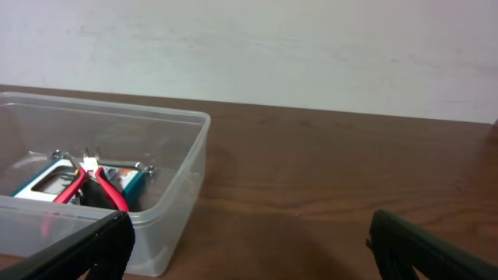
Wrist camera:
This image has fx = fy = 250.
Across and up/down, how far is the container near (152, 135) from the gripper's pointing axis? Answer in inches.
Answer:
Left by 5.3 inches, then down by 2.8 inches
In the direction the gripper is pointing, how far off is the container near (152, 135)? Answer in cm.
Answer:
Approximately 25.1 centimetres
